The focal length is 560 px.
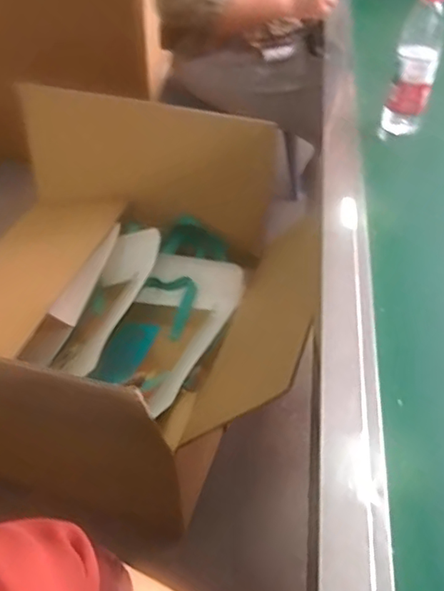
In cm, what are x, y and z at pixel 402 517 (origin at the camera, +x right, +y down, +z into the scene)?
(25.5, 31.3, 76.9)

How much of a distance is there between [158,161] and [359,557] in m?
1.165

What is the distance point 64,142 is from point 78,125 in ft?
0.180

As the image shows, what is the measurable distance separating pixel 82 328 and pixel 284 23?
2.744 feet

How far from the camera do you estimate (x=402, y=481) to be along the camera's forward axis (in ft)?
2.595

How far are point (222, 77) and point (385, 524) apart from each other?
47.10 inches

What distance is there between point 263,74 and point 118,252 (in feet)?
1.884

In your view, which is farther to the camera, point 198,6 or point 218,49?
point 218,49

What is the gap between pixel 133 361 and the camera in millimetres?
1064

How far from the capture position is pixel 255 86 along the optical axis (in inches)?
55.28

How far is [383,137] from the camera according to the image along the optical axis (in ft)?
3.378

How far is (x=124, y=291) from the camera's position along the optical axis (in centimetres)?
113.8

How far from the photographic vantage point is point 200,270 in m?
1.205

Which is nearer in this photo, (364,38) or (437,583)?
(437,583)

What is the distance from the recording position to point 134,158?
1.428 m

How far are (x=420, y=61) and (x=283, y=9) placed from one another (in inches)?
15.66

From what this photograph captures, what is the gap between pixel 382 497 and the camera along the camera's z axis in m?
0.493

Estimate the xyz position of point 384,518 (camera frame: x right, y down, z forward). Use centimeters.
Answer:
(14.2, 19.5, 47.6)

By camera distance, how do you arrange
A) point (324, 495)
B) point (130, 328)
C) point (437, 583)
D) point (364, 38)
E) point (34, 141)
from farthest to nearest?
point (364, 38), point (34, 141), point (130, 328), point (437, 583), point (324, 495)

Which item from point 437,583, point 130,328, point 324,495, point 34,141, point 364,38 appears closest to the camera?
point 324,495

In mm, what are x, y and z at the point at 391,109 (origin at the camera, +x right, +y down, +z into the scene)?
(297, -325, 1003)

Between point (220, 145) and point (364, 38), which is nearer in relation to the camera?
point (220, 145)

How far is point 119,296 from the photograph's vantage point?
3.728 feet
